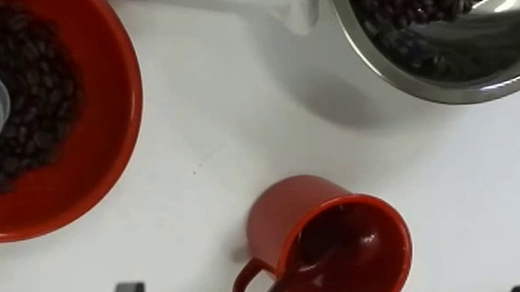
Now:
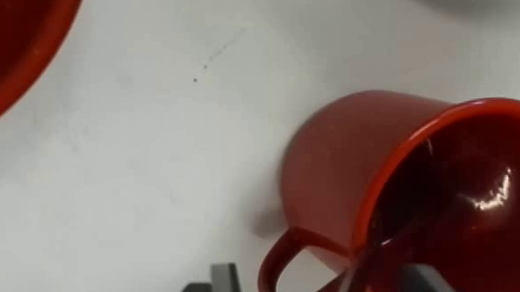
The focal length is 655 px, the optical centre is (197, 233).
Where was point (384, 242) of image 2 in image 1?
[303, 269]
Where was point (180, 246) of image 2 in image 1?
[186, 270]
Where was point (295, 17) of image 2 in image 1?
[253, 135]
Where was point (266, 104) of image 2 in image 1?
[237, 185]
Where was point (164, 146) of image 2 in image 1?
[176, 211]
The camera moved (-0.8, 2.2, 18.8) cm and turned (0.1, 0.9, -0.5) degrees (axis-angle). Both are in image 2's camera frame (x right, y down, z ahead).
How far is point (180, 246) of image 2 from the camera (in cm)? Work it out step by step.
Match in image 1: (186, 270)
Lens distortion: small
Corrected for the turn = (186, 270) rotated by (-0.1, -0.9, 0.5) degrees = (175, 271)
Disparity in y = 271 - 246 = 25 px
Pixels from centre = 271 - 233 = 38 px
Depth = (focal length * move down - pixels from centre * move ahead) / disparity = (655 * 2.2 - 38 * 18.8) / 25 = (1441 - 714.4) / 25 = 726.6 / 25 = 29.1 cm
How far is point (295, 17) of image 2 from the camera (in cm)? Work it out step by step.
Match in image 1: (253, 135)
Lens distortion: small
Corrected for the turn = (253, 135) rotated by (-0.1, -0.9, 0.5) degrees = (243, 137)
Disparity in y = 137 - 17 = 120 px
Pixels from centre = 137 - 233 = -96 px
Depth = (focal length * move down - pixels from centre * move ahead) / disparity = (655 * 2.2 - (-96) * 18.8) / 120 = (1441 - (-1804.8)) / 120 = 3245.8 / 120 = 27.0 cm
